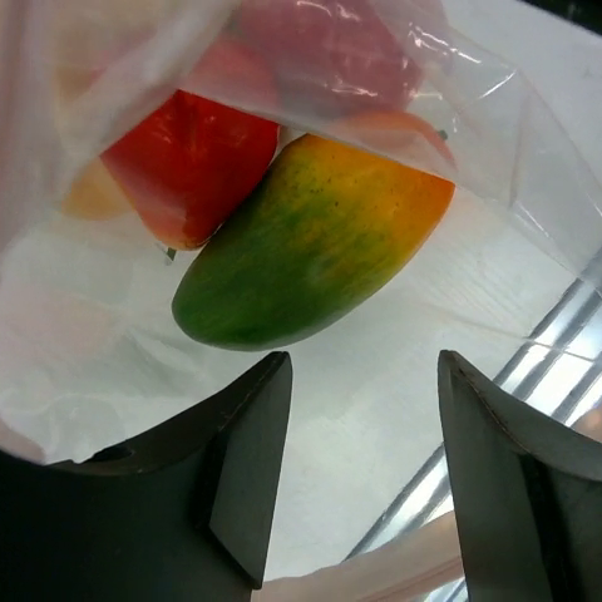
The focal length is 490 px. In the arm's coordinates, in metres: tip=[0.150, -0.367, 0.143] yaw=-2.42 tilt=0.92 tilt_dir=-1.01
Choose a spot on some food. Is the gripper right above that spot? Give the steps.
Food: pixel (336, 216)
Going straight down, the gripper lands at: (317, 343)
Gap right in the image: about -0.005 m (measured parallel to the ground, though from here the point appears right of the landing spot)
Gap up in the image: about 0.049 m
Image right, in the arm's axes = (cos(yaw), sin(yaw)) = (cos(-2.42), sin(-2.42)) = (-0.751, -0.661)
Image up, in the arm's axes = (-sin(yaw), cos(yaw)) = (0.661, -0.751)
Move = gap right * image right + gap up * image up = -0.005 * (-0.751, -0.661) + 0.049 * (0.661, -0.751) = (0.036, -0.033) m
New position = tip + move = (0.150, -0.367) + (0.036, -0.033) = (0.186, -0.400) m
Distance to move = sqrt(0.036^2 + (-0.033)^2) = 0.049 m
Lined up (within 0.02 m)? 0.049 >= 0.02, so no
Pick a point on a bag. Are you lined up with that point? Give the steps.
Bag: pixel (72, 345)
Going straight down, the gripper lands at: (317, 343)
Gap right in the image: about -0.125 m
Gap up in the image: about 0.001 m
Image right, in the arm's axes = (cos(yaw), sin(yaw)) = (cos(-2.42), sin(-2.42)) = (-0.751, -0.661)
Image up, in the arm's axes = (-sin(yaw), cos(yaw)) = (0.661, -0.751)
Move = gap right * image right + gap up * image up = -0.125 * (-0.751, -0.661) + 0.001 * (0.661, -0.751) = (0.095, 0.082) m
New position = tip + move = (0.150, -0.367) + (0.095, 0.082) = (0.245, -0.285) m
Distance to move = sqrt(0.095^2 + 0.082^2) = 0.125 m
Lined up (within 0.02 m)? 0.125 >= 0.02, so no
